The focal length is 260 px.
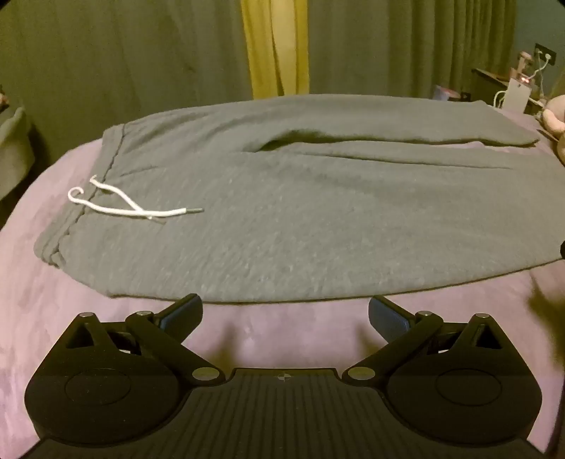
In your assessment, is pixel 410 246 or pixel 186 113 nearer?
pixel 410 246

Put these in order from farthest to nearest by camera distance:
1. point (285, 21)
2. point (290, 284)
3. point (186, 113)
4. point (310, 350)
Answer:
point (285, 21) → point (186, 113) → point (290, 284) → point (310, 350)

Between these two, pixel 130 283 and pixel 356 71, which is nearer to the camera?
pixel 130 283

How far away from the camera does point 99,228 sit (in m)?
0.275

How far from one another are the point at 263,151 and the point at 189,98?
1021 mm

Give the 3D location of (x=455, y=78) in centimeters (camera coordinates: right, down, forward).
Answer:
(99.6, -89.7, 107.9)

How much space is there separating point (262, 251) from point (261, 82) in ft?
3.698

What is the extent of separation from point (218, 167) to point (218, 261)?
0.141 m

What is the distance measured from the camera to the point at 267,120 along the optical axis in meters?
0.391

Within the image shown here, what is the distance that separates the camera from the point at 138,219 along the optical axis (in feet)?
0.926

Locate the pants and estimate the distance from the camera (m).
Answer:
(283, 212), 0.278 m

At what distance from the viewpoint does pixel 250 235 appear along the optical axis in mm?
260

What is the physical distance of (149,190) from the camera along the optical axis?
0.313 m

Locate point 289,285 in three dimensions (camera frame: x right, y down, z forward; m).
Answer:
(0.005, 0.043, 0.222)

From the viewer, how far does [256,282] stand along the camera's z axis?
225 millimetres

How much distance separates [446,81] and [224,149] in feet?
4.789

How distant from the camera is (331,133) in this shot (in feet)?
1.216

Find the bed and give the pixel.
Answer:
(53, 318)

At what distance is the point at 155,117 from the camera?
17.35 inches
